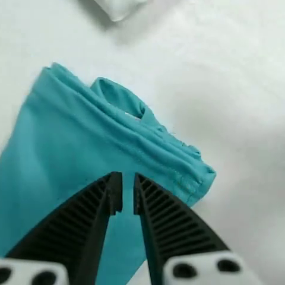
Estimate the real-world distance between the spot at pixel (143, 170) and the spot at pixel (99, 47). [meters] Roughly is fine.
0.10 m.

What is the direct line distance between the folded teal shirt @ (82, 154) and the white table @ (253, 89) in meters? Roughly is fine.
0.14 m.

Please report the distance between the lens and the white table @ (253, 89). [meters] Roughly is fine.
0.21 m.

the depth at the folded teal shirt @ (82, 154) in meters? Roughly is fine.
0.21 m.

How long would a straight line from the spot at pixel (114, 254) to the spot at pixel (212, 173) be in meters? Roughly is fine.
0.10 m.

Find the depth of the spot at pixel (250, 24). [meters] Roughly is fine.
0.20 m.

